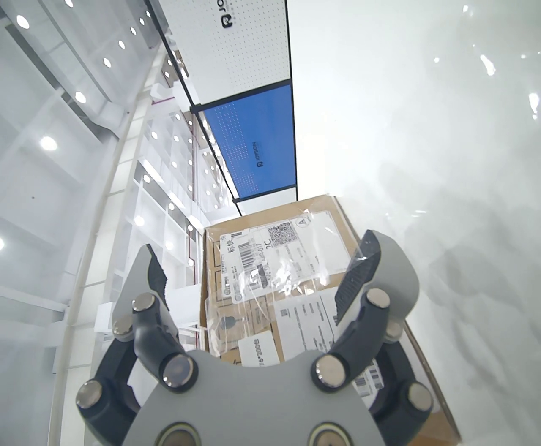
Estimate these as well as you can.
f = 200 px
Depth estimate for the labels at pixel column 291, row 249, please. Approximately 8.6in
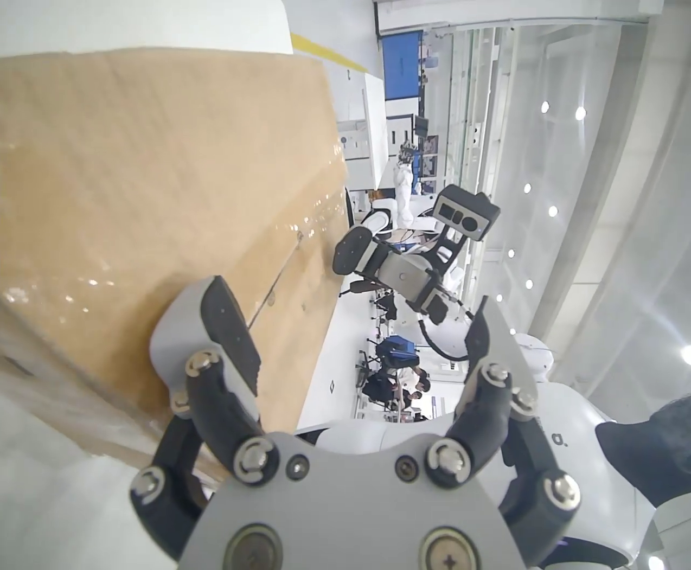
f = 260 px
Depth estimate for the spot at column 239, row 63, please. Approximately 5.2in
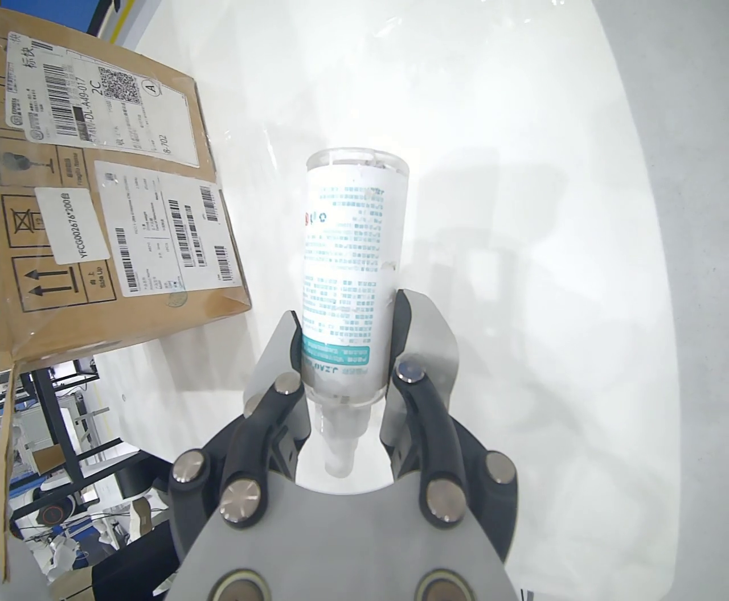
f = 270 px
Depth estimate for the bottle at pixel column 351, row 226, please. Approximately 3.3in
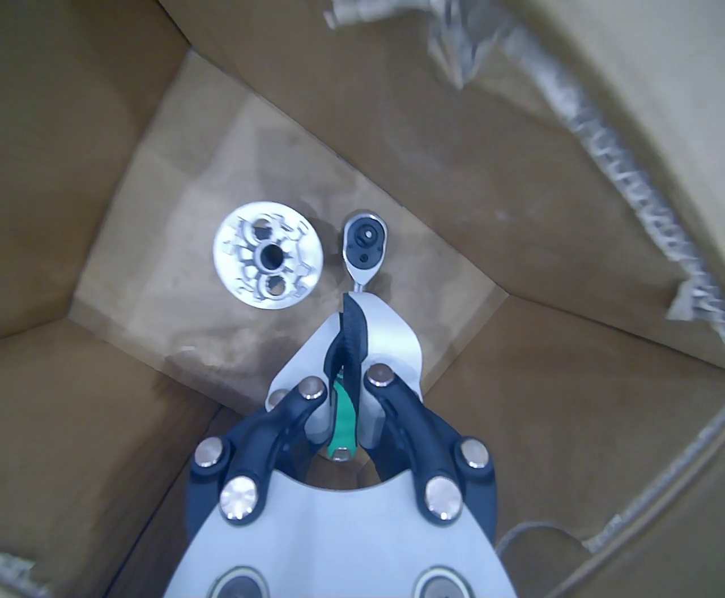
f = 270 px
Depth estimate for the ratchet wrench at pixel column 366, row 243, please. Approximately 6.6in
